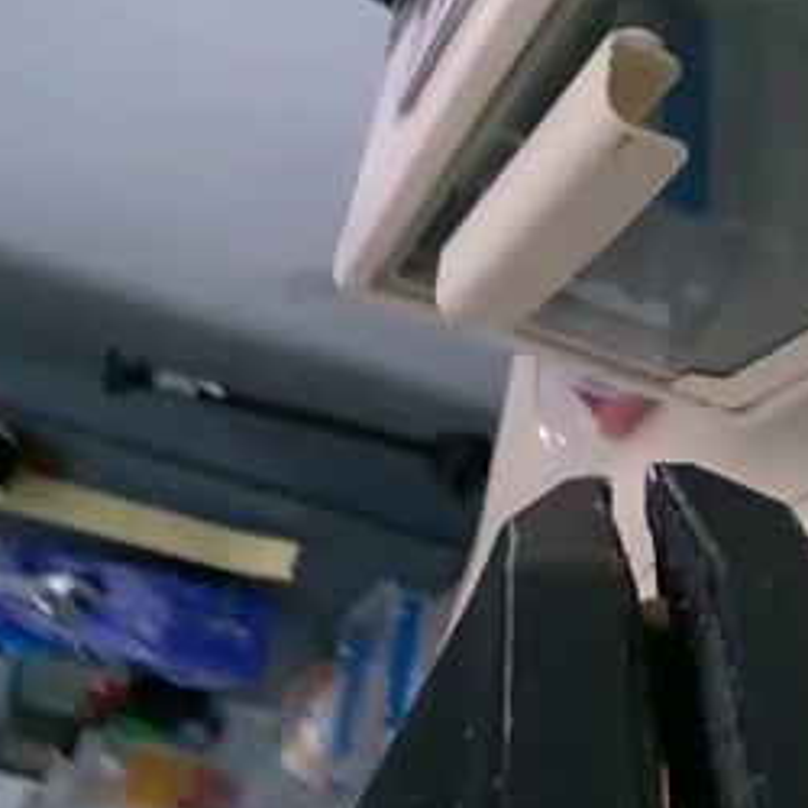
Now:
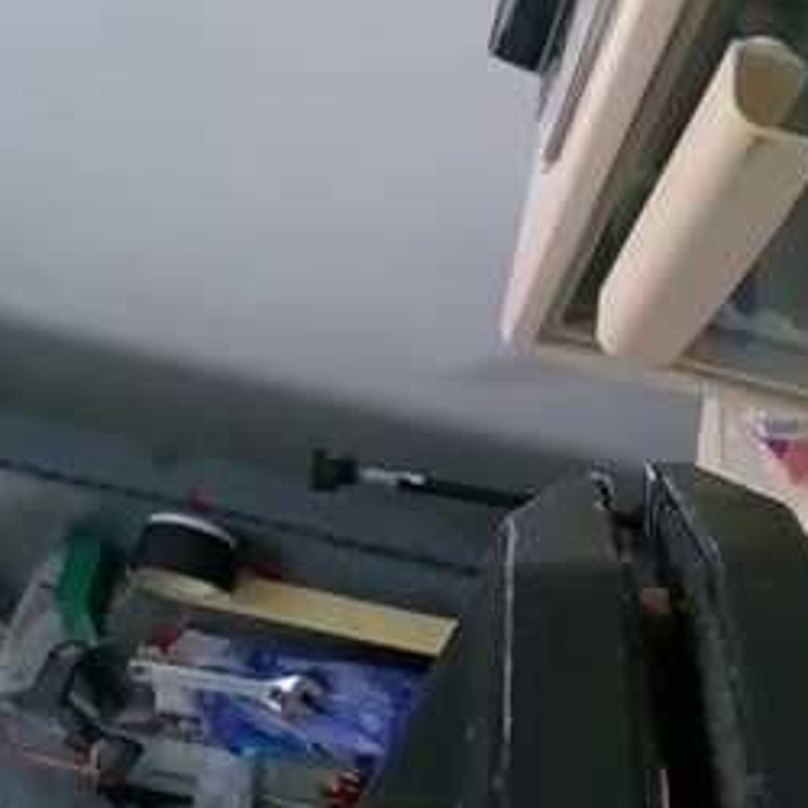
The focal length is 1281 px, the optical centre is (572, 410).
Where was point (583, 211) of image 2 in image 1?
[435, 166]
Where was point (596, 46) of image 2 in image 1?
[467, 6]
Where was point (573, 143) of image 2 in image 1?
[432, 98]
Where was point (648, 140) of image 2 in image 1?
[509, 110]
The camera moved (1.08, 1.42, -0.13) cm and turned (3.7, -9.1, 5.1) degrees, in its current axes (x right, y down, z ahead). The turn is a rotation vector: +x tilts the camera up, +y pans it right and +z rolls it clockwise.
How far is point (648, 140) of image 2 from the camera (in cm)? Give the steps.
Match in image 1: (509, 110)
Lens distortion: small
Corrected for the turn = (509, 110) rotated by (-3.7, 9.1, -5.1) degrees = (690, 193)
Shift in y = 193 - 140 = 53 px
Pixels from centre = 193 - 410 = -217 px
Depth = (focal length * move down - pixels from centre * move ahead) / shift = (1281 * 1.42 - (-217) * (-0.13)) / 53 = (1819.02 - 28.21) / 53 = 1790.81 / 53 = 33.8 cm
